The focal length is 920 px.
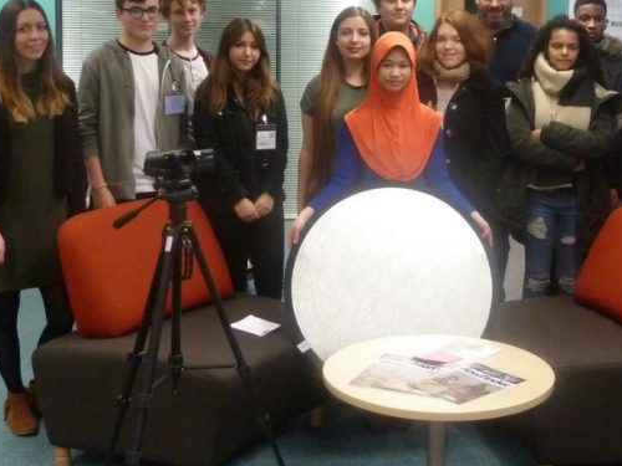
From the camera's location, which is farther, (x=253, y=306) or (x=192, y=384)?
(x=253, y=306)

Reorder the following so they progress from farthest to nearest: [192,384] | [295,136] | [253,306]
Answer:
1. [295,136]
2. [253,306]
3. [192,384]

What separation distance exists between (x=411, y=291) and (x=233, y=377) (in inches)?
22.9

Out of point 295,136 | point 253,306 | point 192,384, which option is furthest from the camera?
point 295,136

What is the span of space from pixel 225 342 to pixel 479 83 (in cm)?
131

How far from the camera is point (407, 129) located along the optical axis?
3.13 m

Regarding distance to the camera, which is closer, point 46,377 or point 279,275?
point 46,377

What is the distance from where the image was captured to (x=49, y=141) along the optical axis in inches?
122

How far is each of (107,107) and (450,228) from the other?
1394 mm

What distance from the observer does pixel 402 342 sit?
2654 mm

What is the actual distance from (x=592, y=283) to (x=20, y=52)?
2.06 meters

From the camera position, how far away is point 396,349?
2.59m

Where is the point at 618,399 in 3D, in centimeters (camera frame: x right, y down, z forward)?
(93, 50, 275)

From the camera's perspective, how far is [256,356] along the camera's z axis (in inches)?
115

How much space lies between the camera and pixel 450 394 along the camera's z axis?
2226 millimetres

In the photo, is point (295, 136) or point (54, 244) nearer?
point (54, 244)

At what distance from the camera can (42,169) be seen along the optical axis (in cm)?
312

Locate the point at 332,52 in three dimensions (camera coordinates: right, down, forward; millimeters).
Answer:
(78, -650, 3283)

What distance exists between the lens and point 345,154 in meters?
3.20

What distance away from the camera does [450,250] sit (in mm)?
2846

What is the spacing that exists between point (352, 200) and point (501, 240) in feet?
2.81

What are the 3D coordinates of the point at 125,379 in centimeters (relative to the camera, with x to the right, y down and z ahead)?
(-51, 40, 268)

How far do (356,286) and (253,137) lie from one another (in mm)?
822
